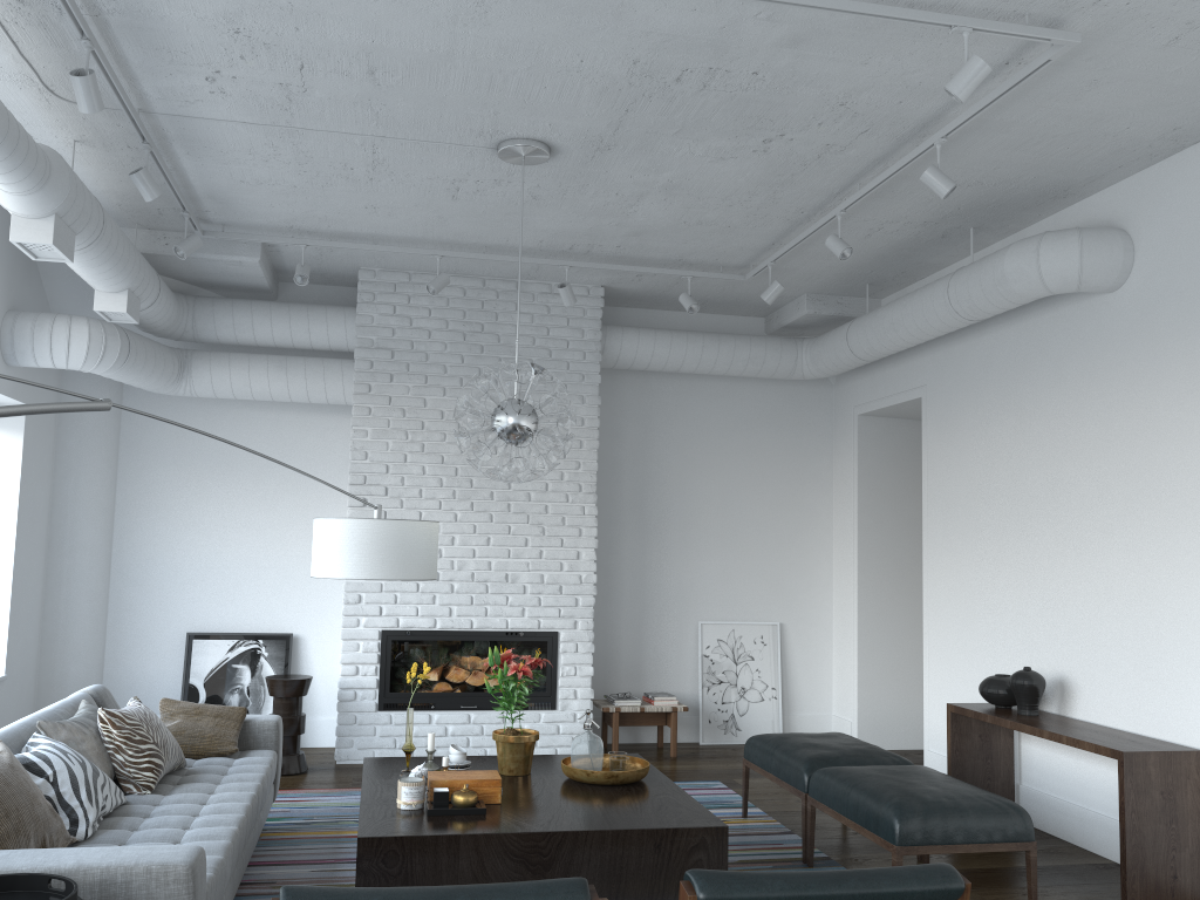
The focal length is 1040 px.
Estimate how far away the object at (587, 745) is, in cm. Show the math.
Edge pixels: (589, 712), (585, 770)
Physical size ≈ 25.4 cm
Size in the image = √((589 - 585)² + (770 - 712)²) = 58 px
Depth = focal length × physical size / size in the image = 1040 × 25.4 / 58 = 455.4 cm
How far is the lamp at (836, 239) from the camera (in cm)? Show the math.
Edge pixels: (836, 215), (849, 257)
Physical size ≈ 22.7 cm
Size in the image = √((849 - 836)² + (257 - 215)²) = 44 px
Depth = focal length × physical size / size in the image = 1040 × 22.7 / 44 = 536.5 cm
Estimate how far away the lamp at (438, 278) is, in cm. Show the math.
Edge pixels: (440, 257), (428, 292)
Physical size ≈ 22.5 cm
Size in the image = √((440 - 428)² + (292 - 257)²) = 37 px
Depth = focal length × physical size / size in the image = 1040 × 22.5 / 37 = 632.4 cm
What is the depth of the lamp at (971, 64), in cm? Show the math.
Edge pixels: (971, 29), (953, 97)
Physical size ≈ 23.3 cm
Size in the image = √((971 - 953)² + (97 - 29)²) = 70 px
Depth = focal length × physical size / size in the image = 1040 × 23.3 / 70 = 346.2 cm
